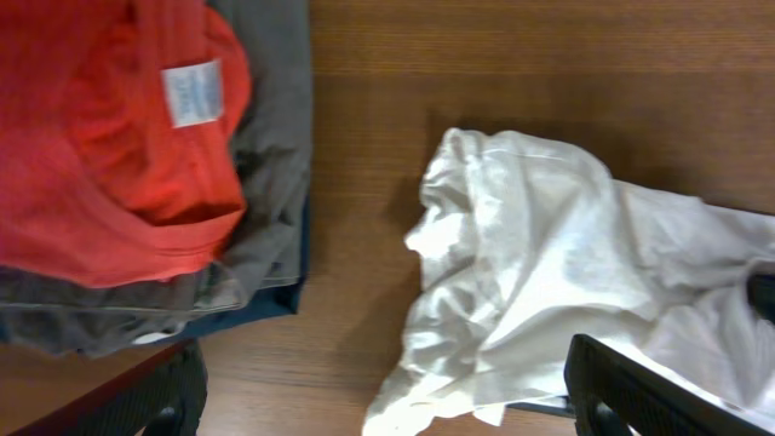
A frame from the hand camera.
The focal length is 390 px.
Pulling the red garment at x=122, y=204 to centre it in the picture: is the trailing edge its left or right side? left
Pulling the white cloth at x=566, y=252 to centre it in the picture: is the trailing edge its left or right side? right
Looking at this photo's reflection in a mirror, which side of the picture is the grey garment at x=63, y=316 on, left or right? right
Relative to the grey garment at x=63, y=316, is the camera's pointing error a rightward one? yes
